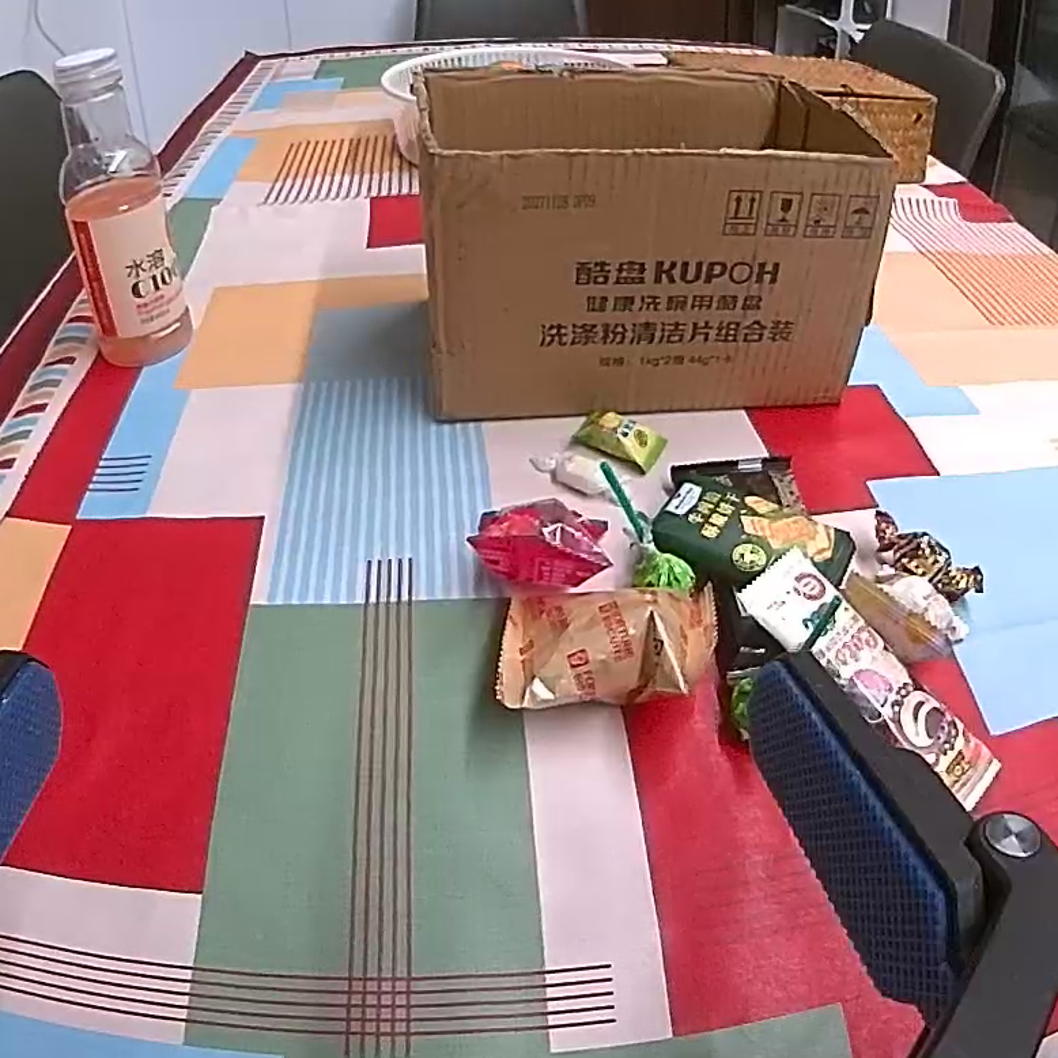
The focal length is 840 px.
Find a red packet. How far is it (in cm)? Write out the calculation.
Location: (540, 545)
Edges: (474, 549), (604, 543)
Apparent size = √((604 - 474)² + (549 - 543)²) = 130 px
True size ≈ 5.3 cm
Depth = focal length · true size / apparent size = 840 · 5.3 / 130 = 34.2 cm
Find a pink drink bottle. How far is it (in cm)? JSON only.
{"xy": [125, 219], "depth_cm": 45.4}
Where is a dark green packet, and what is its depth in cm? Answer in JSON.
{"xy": [741, 539], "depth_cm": 31.8}
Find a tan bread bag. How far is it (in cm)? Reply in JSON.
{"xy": [599, 647], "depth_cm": 27.7}
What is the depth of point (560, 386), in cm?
41.9
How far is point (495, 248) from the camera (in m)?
0.369
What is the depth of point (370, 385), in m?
0.472
